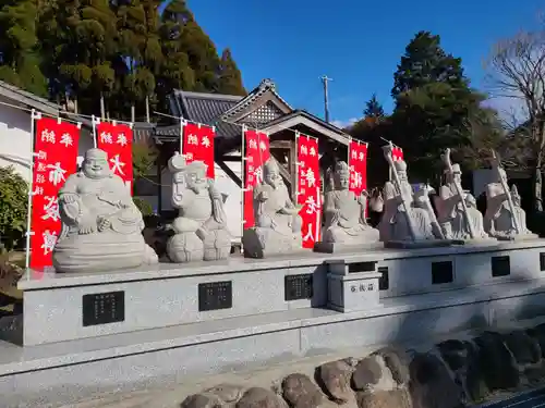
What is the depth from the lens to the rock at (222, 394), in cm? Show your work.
Edge pixels: (205, 390), (242, 395)
Actual span across the line of sight ≈ 37.5 cm
Span in the image = √((242 - 205)² + (395 - 390)²) = 37 px
Focal length ≈ 430 px
Distance = focal length · actual span / span in the image = 430 · 37.5 / 37 = 435.8 cm
